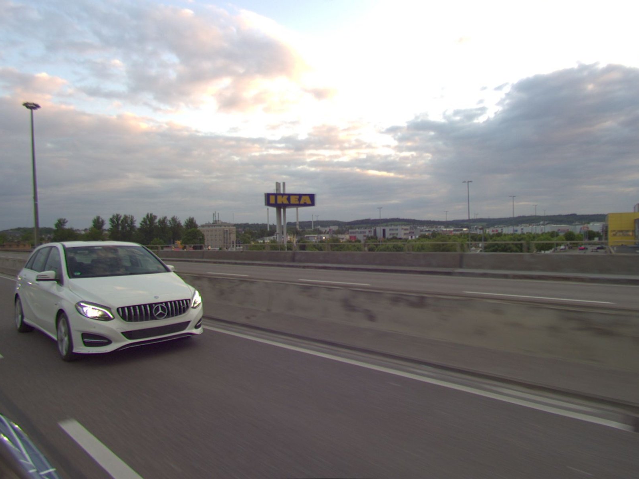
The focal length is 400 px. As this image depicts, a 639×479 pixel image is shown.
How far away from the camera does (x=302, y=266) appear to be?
19.7 metres

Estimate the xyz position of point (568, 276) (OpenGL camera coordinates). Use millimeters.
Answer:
(7558, -1100, -11838)

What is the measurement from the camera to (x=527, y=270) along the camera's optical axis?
1316 cm

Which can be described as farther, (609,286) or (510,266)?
(510,266)

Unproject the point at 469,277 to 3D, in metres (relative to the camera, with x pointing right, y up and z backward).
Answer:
(5.25, -1.27, -13.75)

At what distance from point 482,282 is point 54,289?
34.4 ft

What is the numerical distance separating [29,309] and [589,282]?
13.4m

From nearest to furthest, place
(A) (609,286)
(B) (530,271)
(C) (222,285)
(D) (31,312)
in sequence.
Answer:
1. (D) (31,312)
2. (C) (222,285)
3. (A) (609,286)
4. (B) (530,271)

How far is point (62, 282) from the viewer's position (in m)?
6.20

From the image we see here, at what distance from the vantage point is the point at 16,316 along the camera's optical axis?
7255 mm

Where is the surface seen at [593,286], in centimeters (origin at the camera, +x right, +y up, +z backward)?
(727, -121, -1035)

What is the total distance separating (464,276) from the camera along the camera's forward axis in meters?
13.9

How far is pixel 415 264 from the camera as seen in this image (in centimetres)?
1614

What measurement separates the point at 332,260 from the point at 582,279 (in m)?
10.5

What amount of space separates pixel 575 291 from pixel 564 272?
3.40m

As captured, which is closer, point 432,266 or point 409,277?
point 409,277

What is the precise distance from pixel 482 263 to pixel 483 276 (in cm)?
87

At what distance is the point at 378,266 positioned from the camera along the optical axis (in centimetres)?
1730

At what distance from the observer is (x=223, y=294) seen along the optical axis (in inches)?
349

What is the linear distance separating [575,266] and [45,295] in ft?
44.6

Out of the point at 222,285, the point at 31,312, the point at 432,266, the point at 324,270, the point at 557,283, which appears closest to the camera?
the point at 31,312

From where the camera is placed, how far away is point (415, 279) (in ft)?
43.4

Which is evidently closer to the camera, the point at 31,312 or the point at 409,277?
the point at 31,312
